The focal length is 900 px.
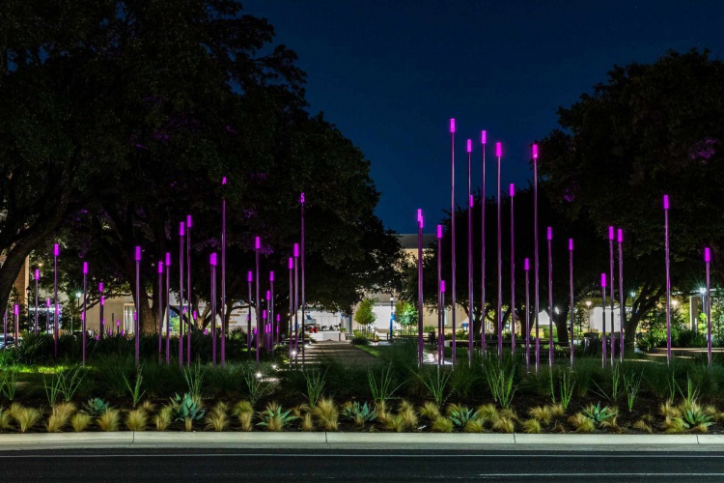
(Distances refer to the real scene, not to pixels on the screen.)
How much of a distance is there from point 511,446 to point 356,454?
2405 mm

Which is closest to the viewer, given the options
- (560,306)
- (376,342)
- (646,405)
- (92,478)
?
(92,478)

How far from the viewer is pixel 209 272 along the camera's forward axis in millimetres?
40812

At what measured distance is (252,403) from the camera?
1483 centimetres

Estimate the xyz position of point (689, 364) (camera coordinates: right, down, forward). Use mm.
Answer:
(6231, 2340, 17203)

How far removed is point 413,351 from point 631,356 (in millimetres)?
11834

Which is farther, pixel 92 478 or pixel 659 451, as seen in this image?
pixel 659 451

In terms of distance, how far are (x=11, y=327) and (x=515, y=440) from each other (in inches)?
1829

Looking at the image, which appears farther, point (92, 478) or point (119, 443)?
point (119, 443)

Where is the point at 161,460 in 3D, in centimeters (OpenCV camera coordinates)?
(-253, 276, 1142)

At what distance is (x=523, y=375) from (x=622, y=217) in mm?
12594

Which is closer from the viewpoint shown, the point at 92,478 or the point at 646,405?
the point at 92,478

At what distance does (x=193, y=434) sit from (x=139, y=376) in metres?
2.16

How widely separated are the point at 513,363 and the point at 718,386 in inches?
140

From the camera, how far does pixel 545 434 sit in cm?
1345

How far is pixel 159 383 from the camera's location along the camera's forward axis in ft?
50.7

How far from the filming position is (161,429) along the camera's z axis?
13.5 metres

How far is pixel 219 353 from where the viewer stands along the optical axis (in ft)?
95.6

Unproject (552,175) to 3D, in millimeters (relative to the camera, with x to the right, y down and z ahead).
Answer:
(5847, -2028, 27750)

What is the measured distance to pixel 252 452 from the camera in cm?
1230

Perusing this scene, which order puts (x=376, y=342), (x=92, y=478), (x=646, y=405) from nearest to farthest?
(x=92, y=478) < (x=646, y=405) < (x=376, y=342)

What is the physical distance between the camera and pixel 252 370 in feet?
53.4

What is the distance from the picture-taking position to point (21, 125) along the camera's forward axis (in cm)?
1775
